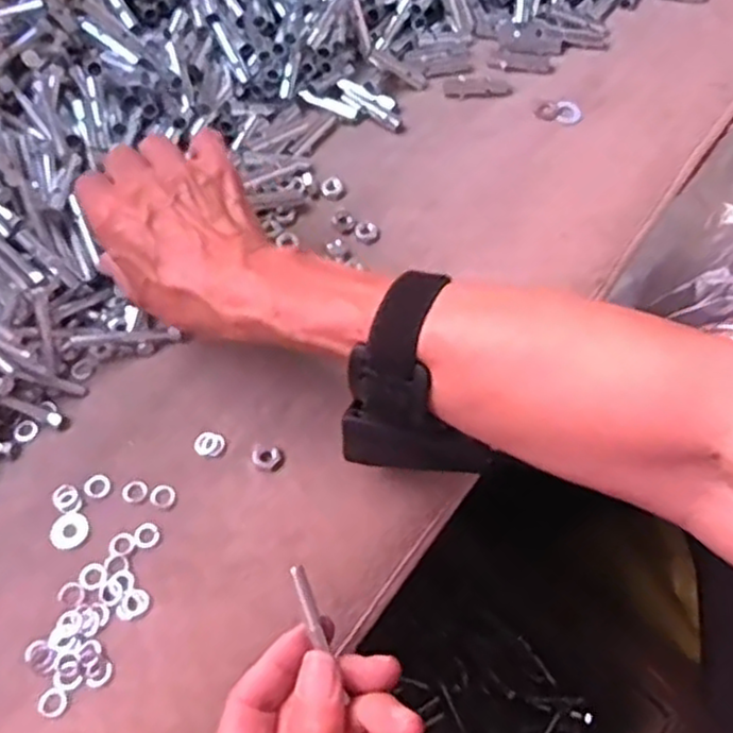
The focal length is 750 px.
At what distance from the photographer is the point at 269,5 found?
49.8 centimetres

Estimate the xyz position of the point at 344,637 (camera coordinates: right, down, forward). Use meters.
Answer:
(-0.010, 0.127, 0.356)

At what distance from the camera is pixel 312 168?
477 mm

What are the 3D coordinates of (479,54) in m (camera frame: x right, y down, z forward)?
(0.079, -0.219, 0.519)

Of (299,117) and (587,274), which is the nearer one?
(587,274)

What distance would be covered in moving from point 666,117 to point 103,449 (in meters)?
0.405

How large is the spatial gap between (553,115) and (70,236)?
0.317 meters

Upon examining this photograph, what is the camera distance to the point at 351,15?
0.501 m

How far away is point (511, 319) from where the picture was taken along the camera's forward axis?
0.286 m

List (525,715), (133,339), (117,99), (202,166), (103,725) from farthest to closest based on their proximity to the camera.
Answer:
(525,715) → (117,99) → (133,339) → (202,166) → (103,725)

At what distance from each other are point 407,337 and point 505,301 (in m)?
0.043

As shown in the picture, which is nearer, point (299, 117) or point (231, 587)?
point (231, 587)

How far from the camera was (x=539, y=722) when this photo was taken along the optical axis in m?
0.681

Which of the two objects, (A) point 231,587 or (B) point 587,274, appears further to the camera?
(B) point 587,274

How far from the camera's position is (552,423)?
0.920ft

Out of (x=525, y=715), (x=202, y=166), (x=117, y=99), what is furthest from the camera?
(x=525, y=715)

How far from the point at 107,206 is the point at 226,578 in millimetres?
186

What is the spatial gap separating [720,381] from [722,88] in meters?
0.342

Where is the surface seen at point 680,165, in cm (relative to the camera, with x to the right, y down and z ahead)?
(19.9, -12.8, 47.1)

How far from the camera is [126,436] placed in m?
0.400

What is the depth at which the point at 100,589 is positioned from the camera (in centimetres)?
36.3

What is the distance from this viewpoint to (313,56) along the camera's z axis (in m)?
0.492

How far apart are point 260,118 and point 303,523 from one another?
0.263 meters
